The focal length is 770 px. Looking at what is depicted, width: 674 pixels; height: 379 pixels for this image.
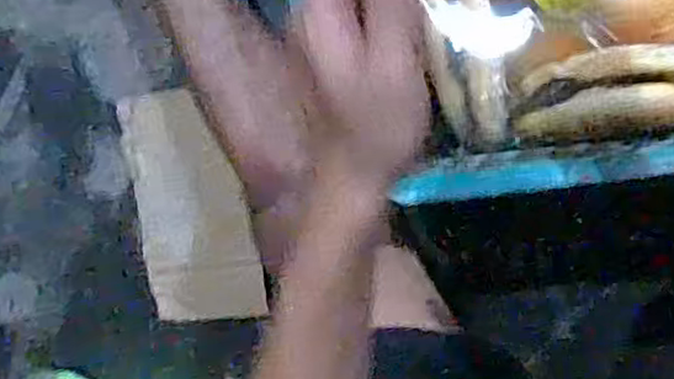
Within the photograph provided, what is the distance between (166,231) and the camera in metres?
0.88

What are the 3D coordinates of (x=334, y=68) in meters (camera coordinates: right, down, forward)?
(0.000, -0.049, 0.313)

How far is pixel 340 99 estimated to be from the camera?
0.32m

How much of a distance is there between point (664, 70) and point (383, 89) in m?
0.27

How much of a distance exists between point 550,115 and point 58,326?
0.63 m

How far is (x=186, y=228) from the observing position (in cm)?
88.7

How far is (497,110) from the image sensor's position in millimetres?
541

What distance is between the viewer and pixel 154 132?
0.87m

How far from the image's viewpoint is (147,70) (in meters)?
0.86

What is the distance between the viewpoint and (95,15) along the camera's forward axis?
0.87 meters

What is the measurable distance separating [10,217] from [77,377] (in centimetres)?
20.1

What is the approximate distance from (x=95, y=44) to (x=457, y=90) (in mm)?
481

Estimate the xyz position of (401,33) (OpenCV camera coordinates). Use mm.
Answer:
(27, -62, 307)

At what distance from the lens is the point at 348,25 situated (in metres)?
0.31

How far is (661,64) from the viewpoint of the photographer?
48.5cm

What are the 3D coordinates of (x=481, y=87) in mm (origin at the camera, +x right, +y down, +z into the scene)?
(103, -72, 537)
